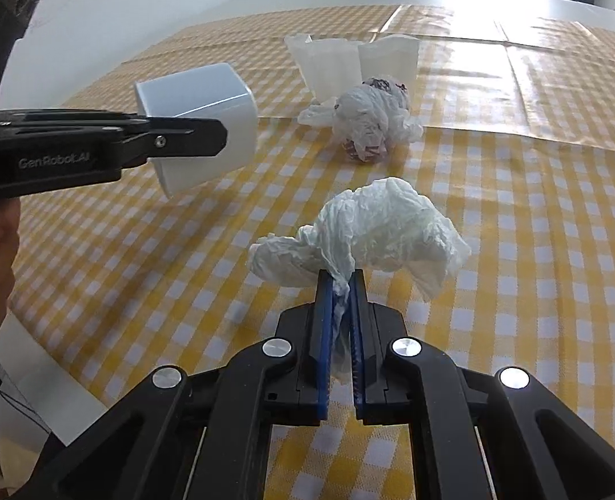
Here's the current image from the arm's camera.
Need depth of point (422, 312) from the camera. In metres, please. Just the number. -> 0.157
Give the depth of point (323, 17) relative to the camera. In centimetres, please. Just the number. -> 56.4
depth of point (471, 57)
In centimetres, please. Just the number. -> 34.4
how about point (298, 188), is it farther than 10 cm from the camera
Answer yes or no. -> Yes.
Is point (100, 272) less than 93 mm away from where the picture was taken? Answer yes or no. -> No.
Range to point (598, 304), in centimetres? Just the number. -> 13.1
